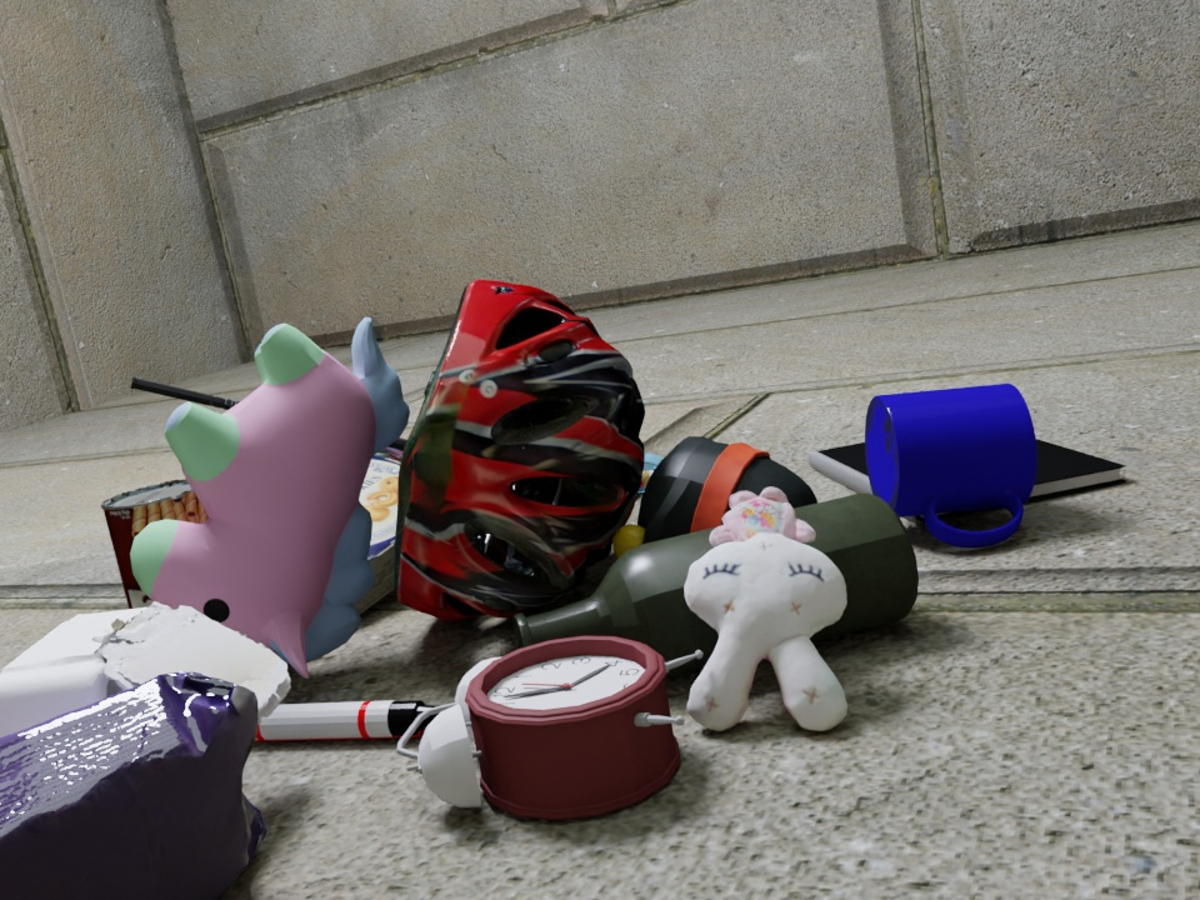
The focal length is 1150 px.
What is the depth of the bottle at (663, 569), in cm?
60.5
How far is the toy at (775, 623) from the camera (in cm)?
54.6
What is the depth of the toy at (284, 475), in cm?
70.0
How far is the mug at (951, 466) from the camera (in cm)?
72.9
